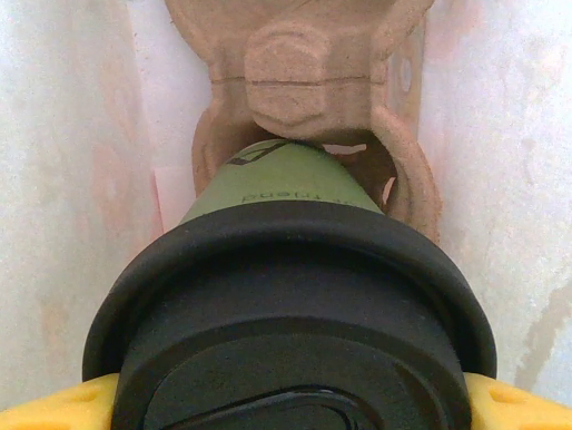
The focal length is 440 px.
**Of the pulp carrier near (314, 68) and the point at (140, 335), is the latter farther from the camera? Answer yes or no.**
no

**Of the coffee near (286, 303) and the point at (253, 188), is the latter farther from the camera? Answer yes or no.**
yes

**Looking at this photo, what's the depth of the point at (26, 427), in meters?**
0.069m

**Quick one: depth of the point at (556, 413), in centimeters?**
7.2cm

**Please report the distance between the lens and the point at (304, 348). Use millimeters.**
67mm

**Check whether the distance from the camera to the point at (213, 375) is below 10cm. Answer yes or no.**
yes

